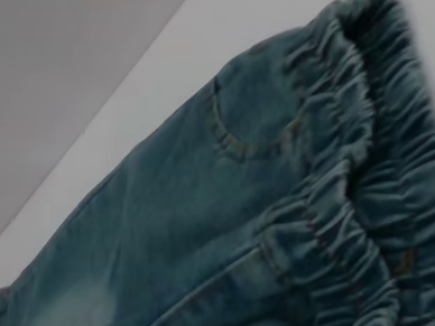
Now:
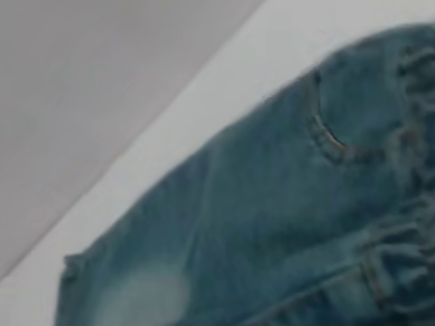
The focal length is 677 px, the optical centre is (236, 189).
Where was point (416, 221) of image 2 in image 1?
[303, 198]
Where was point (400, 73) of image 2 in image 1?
[285, 71]
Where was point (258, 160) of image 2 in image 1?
[170, 169]
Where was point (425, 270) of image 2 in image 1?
[316, 242]
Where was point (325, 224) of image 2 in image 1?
[233, 218]
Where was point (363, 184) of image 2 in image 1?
[263, 176]
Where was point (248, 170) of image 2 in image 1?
[162, 180]
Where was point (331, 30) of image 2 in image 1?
[228, 41]
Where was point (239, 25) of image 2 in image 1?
[147, 45]
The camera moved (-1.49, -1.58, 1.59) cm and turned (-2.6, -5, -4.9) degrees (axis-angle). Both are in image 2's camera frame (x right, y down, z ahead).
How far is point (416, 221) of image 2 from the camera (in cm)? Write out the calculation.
In image 1: (303, 198)
Lens distortion: small
With the camera's turn undone = (303, 198) rotated by (2.6, 5, 4.9) degrees = (364, 176)
Disparity in x = 364 - 416 = -52 px
Pixels from centre = 364 - 236 = 128 px
Depth = (focal length × move right - pixels from centre × move ahead) / disparity = (677 × (-1.49) - 128 × 1.59) / (-52) = (-1008.73 - 203.52) / (-52) = -1212.25 / (-52) = 23.3 cm
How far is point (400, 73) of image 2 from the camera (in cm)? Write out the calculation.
In image 1: (285, 71)
Lens distortion: small
With the camera's turn undone = (285, 71) rotated by (2.6, 5, 4.9) degrees = (357, 45)
Disparity in x = 357 - 400 = -43 px
Pixels from centre = 357 - 236 = 121 px
Depth = (focal length × move right - pixels from centre × move ahead) / disparity = (677 × (-1.49) - 121 × 1.59) / (-43) = (-1008.73 - 192.39) / (-43) = -1201.12 / (-43) = 27.9 cm
